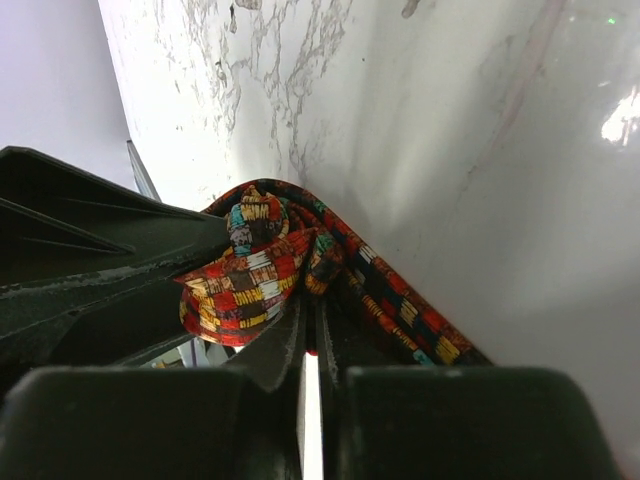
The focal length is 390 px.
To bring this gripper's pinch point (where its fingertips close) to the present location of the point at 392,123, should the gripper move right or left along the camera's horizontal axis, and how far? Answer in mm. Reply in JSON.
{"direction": "right", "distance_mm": 20}

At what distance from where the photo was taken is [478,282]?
0.088 m

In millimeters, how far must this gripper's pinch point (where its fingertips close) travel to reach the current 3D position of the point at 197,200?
204

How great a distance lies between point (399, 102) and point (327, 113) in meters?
0.033

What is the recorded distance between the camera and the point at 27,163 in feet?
0.415

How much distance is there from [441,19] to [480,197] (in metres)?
0.036

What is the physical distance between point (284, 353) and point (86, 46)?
2.125 ft

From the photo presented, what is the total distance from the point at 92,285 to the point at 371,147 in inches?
3.42

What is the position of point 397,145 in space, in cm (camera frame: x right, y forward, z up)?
(2.0, 9.8, 2.4)

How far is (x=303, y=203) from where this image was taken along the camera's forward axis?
0.142 metres

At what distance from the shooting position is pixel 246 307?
0.406 feet

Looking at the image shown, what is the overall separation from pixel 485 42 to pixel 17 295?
120 millimetres

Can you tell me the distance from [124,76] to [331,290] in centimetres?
47.6

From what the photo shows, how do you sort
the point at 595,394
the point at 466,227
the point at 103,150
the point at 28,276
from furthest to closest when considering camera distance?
1. the point at 103,150
2. the point at 28,276
3. the point at 466,227
4. the point at 595,394

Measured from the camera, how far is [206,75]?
20.9 centimetres

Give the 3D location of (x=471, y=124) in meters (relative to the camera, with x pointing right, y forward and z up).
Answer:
(0.031, 0.078, 0.023)

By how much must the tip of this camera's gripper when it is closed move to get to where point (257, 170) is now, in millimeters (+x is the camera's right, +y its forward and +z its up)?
(-27, 36, 54)

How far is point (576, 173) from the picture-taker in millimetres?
63

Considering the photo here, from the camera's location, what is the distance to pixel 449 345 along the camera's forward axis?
96 millimetres

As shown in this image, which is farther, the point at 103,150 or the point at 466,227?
the point at 103,150

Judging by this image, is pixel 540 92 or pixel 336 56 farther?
pixel 336 56

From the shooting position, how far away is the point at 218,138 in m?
0.224

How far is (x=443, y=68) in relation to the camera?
0.080 metres

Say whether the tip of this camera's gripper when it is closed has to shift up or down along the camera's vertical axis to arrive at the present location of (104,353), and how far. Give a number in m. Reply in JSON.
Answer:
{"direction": "down", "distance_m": 0.018}

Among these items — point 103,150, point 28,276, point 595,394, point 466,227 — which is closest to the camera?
point 595,394

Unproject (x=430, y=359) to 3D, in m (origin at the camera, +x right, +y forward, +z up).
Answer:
(0.029, 0.100, -0.030)
